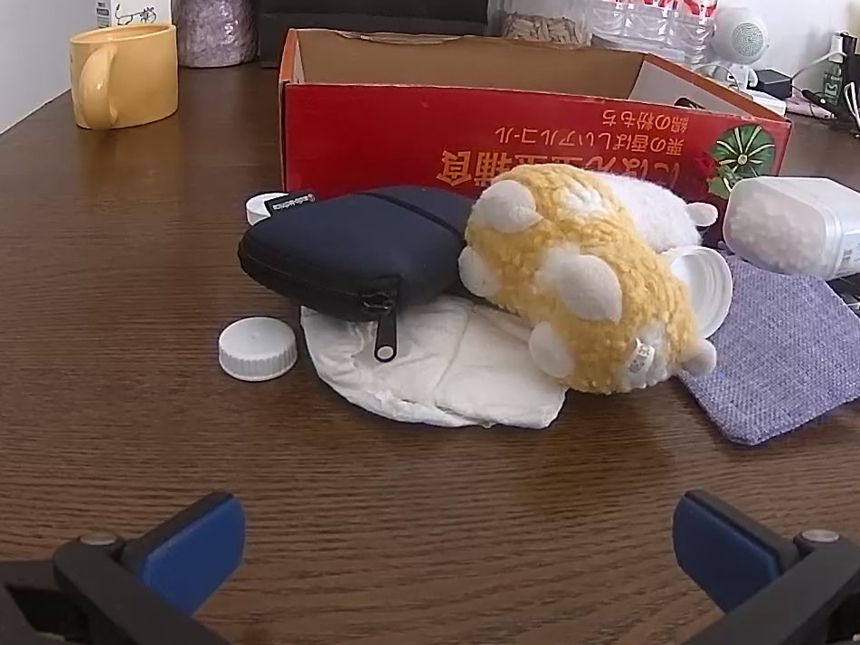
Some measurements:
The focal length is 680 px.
- Which of the yellow mug or the white cap at pixel 255,349 sits with a smaller gap to the image's upper border?
- the yellow mug
- If the image were flipped so that left becomes right, which side of the plush toy would the yellow mug be on, right or left?
- right
- If a scanner read the photo column by column starting from the left, which would it reach first: the plush toy or the yellow mug?
- the yellow mug
- With one ping from a sonar on the camera, would it pick up the echo off the yellow mug after the one off the plush toy?
- yes
